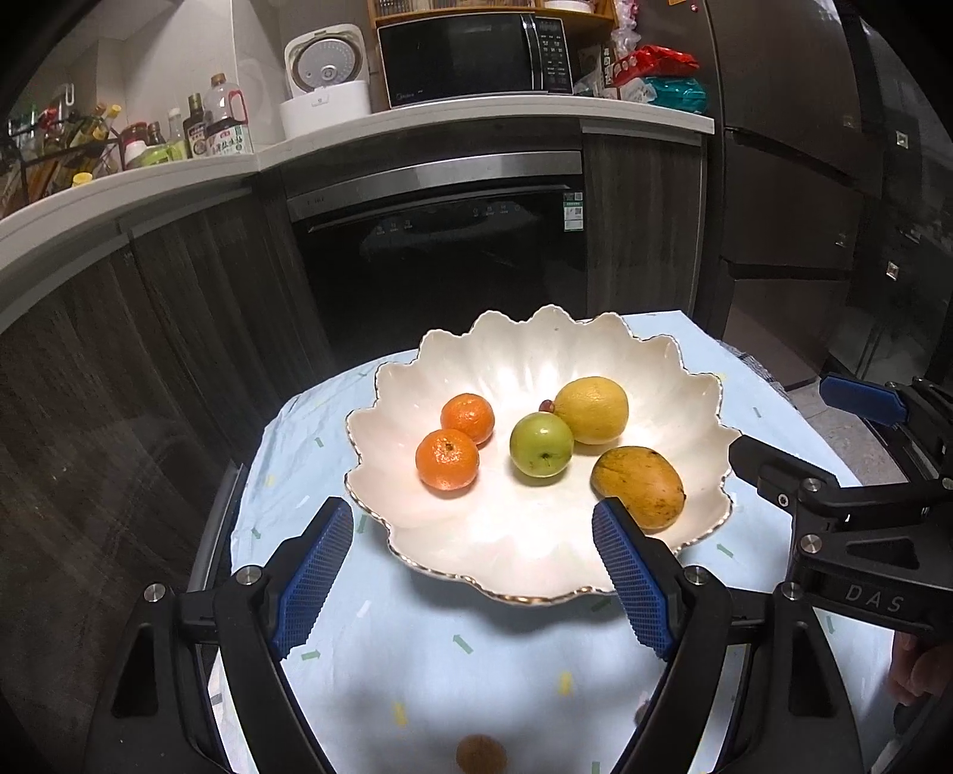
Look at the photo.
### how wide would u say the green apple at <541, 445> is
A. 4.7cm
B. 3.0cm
A

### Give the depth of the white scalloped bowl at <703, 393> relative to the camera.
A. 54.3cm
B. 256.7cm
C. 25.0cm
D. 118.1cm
C

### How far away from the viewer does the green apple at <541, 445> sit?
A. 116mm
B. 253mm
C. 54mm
B

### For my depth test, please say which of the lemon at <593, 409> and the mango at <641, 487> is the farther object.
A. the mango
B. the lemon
B

